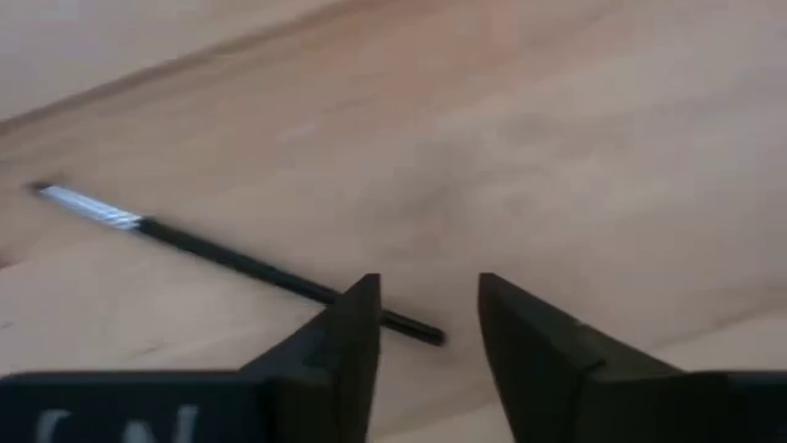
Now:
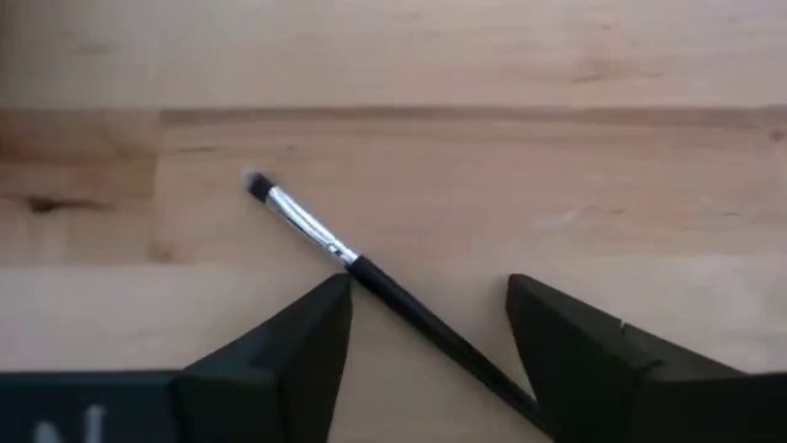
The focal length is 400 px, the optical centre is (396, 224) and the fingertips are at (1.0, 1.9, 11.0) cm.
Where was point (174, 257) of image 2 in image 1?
[9, 259]
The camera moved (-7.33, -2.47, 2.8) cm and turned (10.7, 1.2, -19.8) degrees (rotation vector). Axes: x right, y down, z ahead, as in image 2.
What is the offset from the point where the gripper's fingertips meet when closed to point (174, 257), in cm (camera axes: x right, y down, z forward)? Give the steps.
In image 1: (9, 259)
Lens distortion: small
With the camera's turn undone = (9, 259) rotated by (-10.7, -1.2, 19.8) degrees = (-10, 196)
Shift in x = -10 - 174 = -184 px
Pixels from centre = -10 - 396 = -406 px
Depth = (focal length * move right - pixels from centre * move ahead) / shift = (400 * (-7.33) - (-406) * 2.8) / (-184) = (-2932 - (-1136.8)) / (-184) = -1795.2 / (-184) = 9.8 cm
Right of the camera = (x - centre x) * depth / focal length = (174 - 396) * 9.8 / 400 = -5.4 cm
Down from the camera = (y - centre y) * depth / focal length = (257 - 224) * 9.8 / 400 = 0.8 cm
Offset = (right, down, depth) - fingertips = (-5.4, 0.8, 9.8) - (1.0, 1.9, 11.0) = (-6.4, -1.1, -1.2) cm
Would closing now pinch that exact spot? no
